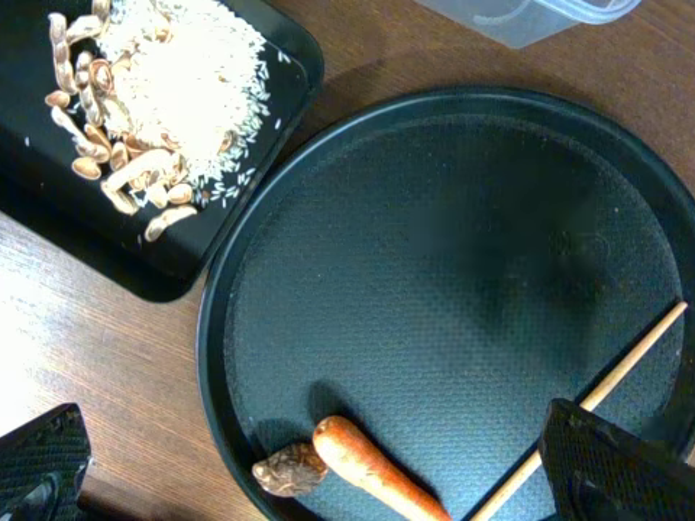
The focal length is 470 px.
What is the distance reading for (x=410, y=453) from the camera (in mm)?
358

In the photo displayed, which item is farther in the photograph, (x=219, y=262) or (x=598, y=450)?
(x=219, y=262)

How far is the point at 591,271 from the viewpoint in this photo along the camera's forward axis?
0.342 meters

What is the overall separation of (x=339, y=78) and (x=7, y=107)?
0.716 feet

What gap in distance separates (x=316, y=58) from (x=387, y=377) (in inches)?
8.81

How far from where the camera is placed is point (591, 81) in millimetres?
324

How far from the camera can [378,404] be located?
34.9 centimetres

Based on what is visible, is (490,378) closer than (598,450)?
No

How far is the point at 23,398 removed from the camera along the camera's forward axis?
32.8cm

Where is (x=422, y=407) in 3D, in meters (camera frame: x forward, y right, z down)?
(0.352, 0.055, 0.109)

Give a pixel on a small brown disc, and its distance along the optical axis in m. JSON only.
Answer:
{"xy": [287, 466], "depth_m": 0.333}

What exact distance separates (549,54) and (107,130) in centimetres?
29.5

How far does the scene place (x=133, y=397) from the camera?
0.334 metres

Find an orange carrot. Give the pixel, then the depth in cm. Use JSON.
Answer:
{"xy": [377, 473], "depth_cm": 33.5}

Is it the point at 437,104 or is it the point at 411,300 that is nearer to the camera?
the point at 437,104

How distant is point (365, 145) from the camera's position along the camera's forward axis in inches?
12.32

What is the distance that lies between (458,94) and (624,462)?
10.35 inches

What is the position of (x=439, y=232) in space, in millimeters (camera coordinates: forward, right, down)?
(329, 63, -19)

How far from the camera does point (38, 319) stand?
319mm
